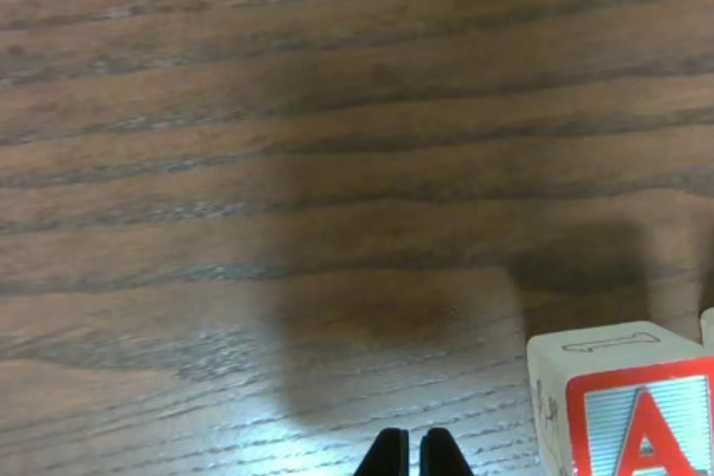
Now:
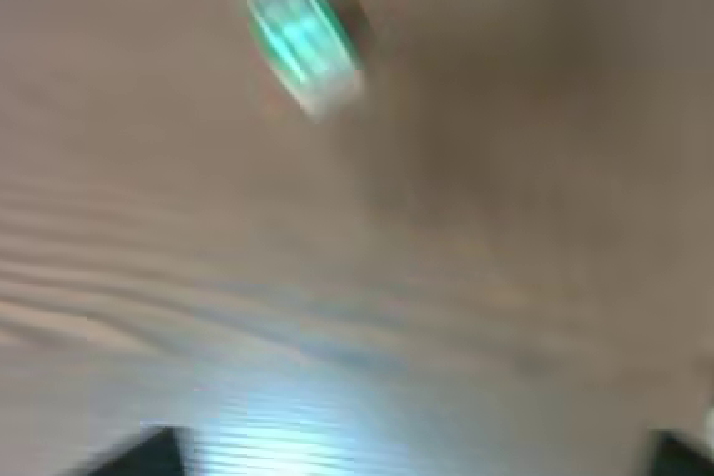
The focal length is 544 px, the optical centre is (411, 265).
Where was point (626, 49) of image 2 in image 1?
out of view
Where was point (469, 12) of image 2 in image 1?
out of view
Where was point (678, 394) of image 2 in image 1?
[516, 314]
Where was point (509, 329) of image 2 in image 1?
[137, 282]
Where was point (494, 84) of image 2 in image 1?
out of view
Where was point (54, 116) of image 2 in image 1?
out of view
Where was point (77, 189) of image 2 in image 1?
out of view
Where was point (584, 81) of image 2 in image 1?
out of view
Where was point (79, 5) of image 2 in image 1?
out of view
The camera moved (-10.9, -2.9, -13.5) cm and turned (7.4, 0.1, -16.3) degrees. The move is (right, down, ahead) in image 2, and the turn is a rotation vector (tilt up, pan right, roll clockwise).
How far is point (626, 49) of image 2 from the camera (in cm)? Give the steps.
Match in image 1: out of view, so can't triangulate
Depth ≈ 26.1 cm
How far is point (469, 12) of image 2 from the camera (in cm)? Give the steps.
Match in image 1: out of view, so can't triangulate
Depth ≈ 26.1 cm
